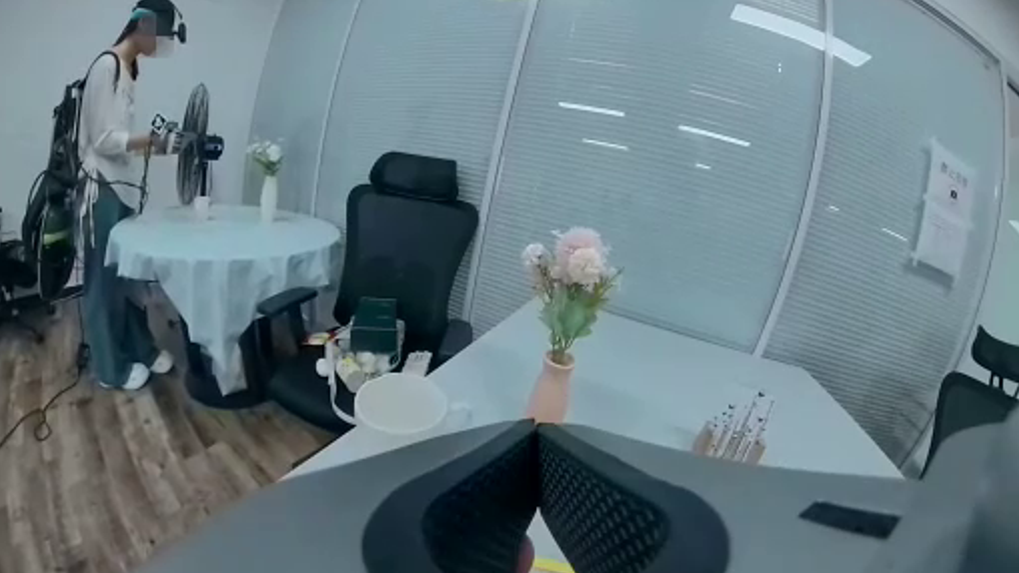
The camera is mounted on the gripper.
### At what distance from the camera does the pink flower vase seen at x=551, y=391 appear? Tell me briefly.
392mm.

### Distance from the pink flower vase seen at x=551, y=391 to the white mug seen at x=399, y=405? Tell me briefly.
Best guess: 197mm.

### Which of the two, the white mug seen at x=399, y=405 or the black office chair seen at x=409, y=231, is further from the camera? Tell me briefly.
Probably the black office chair.

